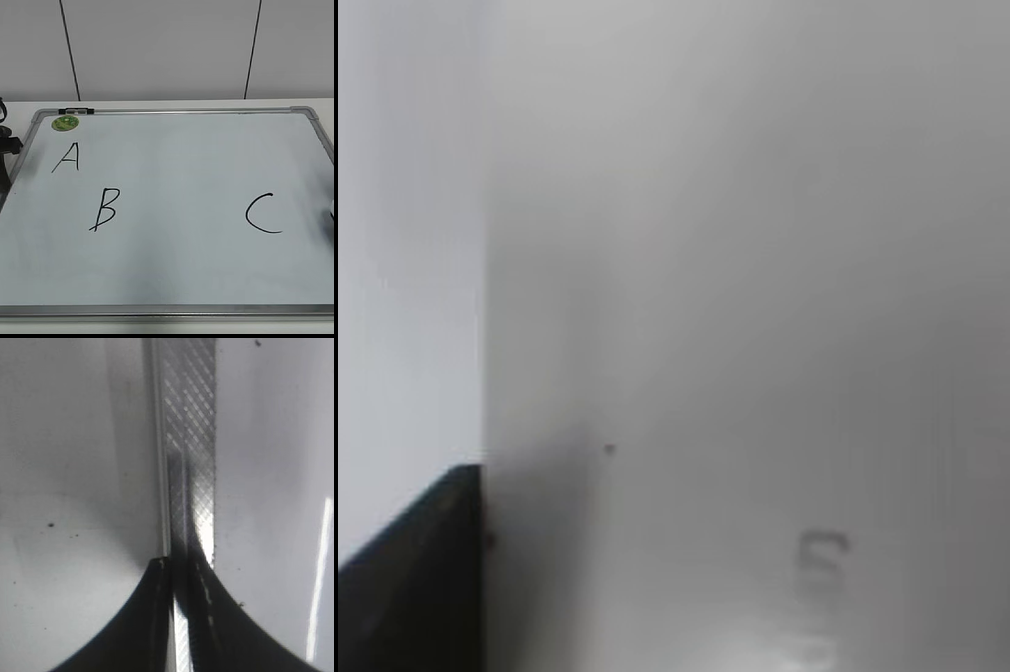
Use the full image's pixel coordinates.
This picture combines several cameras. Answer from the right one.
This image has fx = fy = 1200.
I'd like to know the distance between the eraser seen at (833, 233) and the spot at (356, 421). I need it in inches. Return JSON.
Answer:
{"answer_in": 4}
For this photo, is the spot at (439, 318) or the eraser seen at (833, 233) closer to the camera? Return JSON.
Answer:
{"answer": "eraser seen at (833, 233)"}
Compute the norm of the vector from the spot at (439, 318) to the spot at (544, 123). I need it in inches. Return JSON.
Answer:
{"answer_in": 3}
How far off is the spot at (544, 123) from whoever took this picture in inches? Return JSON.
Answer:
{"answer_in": 4}
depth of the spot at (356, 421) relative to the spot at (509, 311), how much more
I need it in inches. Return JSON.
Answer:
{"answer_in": 3}
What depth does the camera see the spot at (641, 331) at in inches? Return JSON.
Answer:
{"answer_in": 4}
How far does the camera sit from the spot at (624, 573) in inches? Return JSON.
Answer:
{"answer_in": 4}
